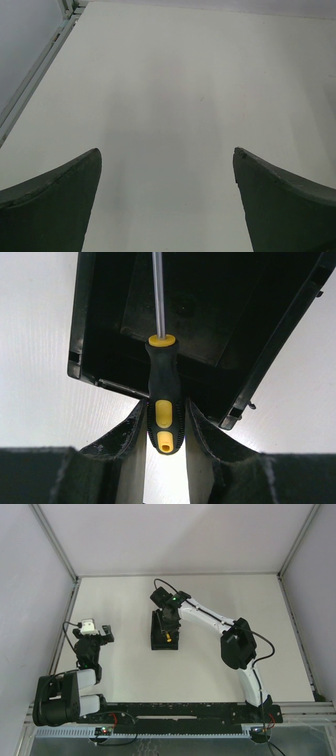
What's the distance to the screwdriver located at (162, 383) from the camera position? Reply in plain English.
Answer: It's 12.5 centimeters away.
What's the distance to the bin located at (276, 325) from the camera position? Reply in plain English.
Answer: It's 12.4 centimeters away.
What's the distance to point (158, 371) from the camera position? Reply in plain English.
Answer: It's 12.2 centimeters away.
What's the distance to point (316, 434) from the camera position? Reply in plain English.
Answer: It's 24.8 centimeters away.
What's the distance to point (232, 280) from the camera position? Reply in plain English.
Answer: It's 18.0 centimeters away.
What's the distance to point (301, 332) from the camera position? Reply in plain English.
Answer: It's 19.4 centimeters away.
In this image, is point (10, 382) over 20 centimeters away from the camera? (Y/N)
Answer: Y
Identify the one closer to the camera: point (99, 415) or point (138, 272). Reply in plain English.
Answer: I'd say point (138, 272).
